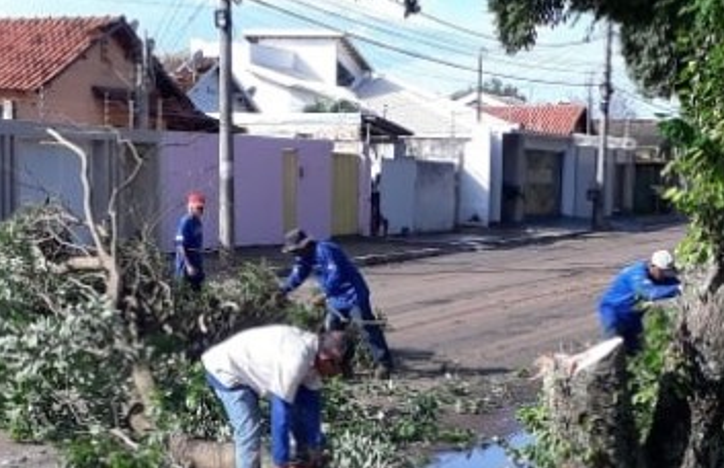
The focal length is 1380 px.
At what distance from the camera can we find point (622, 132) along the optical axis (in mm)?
68468

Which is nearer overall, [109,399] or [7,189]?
[109,399]

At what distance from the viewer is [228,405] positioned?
7587 millimetres

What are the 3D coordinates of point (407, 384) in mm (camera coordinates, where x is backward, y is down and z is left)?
(-12164, 1303, -380)

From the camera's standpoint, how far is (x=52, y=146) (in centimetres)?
2347

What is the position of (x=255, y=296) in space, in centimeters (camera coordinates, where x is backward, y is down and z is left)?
(-1197, 54, 92)

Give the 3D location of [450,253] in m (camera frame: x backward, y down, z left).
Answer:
(-32.58, 0.44, -2.02)

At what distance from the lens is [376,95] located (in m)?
55.5

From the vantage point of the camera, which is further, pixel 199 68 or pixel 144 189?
pixel 199 68

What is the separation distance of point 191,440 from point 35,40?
86.5ft

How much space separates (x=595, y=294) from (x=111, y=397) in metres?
13.7

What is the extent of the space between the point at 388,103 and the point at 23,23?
22.3 meters

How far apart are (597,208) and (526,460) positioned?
3726 centimetres

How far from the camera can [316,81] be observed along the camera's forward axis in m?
56.4

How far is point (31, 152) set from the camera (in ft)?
76.0

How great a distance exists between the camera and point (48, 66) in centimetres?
3131

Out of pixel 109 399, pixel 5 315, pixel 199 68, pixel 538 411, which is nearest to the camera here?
pixel 538 411

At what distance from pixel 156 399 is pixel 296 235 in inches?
127

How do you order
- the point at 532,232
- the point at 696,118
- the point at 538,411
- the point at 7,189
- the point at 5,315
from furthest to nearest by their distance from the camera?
1. the point at 532,232
2. the point at 7,189
3. the point at 5,315
4. the point at 538,411
5. the point at 696,118

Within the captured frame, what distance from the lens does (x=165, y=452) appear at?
8380 millimetres

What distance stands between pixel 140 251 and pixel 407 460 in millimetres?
3977

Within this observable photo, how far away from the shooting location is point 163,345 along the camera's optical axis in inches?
424

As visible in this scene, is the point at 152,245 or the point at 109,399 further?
the point at 152,245
